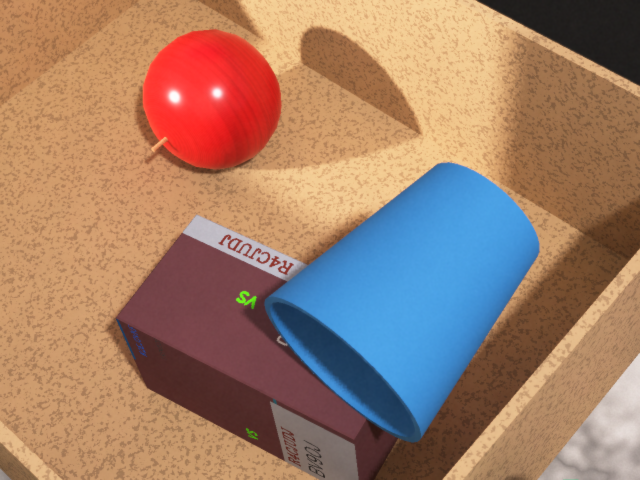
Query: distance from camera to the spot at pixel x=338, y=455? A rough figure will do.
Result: 47 cm
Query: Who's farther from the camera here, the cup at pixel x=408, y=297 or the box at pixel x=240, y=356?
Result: the box
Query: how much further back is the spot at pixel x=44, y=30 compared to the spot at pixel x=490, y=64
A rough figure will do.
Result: 12 cm
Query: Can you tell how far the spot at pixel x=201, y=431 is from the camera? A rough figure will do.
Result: 53 cm
